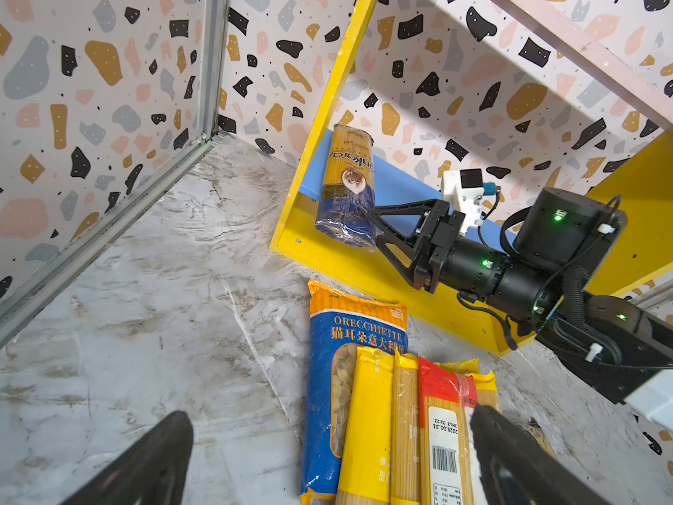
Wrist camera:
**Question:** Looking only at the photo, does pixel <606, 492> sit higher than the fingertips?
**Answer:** No.

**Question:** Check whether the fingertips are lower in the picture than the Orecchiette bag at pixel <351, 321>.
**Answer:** Yes.

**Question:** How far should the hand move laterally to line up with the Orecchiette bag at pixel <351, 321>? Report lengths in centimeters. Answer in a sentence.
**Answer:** With respect to the gripper tips, the lateral displacement of the Orecchiette bag at pixel <351, 321> is 3.0 cm to the right.

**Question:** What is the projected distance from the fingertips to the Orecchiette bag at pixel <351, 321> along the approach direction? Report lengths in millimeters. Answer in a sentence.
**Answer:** Looking down the gripper's axis, the fingertips are behind the Orecchiette bag at pixel <351, 321> by 268 mm.

